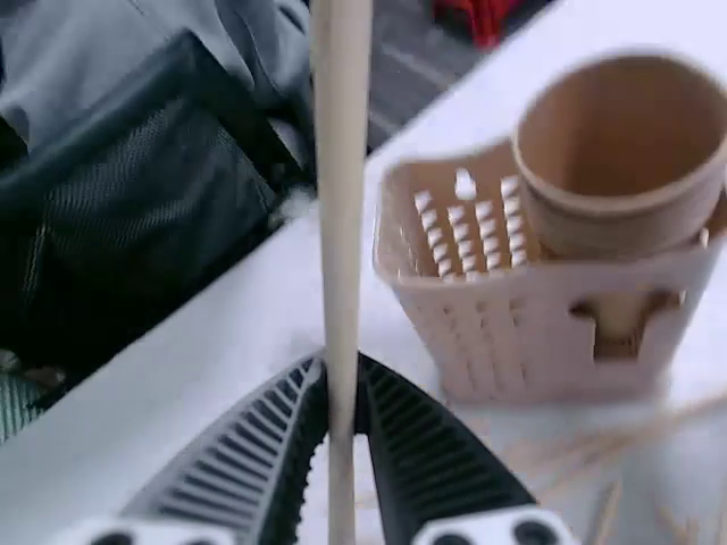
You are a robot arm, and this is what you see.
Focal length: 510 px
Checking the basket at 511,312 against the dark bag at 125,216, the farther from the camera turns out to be the dark bag.
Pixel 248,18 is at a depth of 0.744 metres.
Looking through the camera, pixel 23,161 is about 0.351 metres away.
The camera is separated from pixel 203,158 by 0.653 metres.
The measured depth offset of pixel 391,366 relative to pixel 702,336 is 0.060 metres.
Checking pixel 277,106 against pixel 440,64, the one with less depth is pixel 277,106.
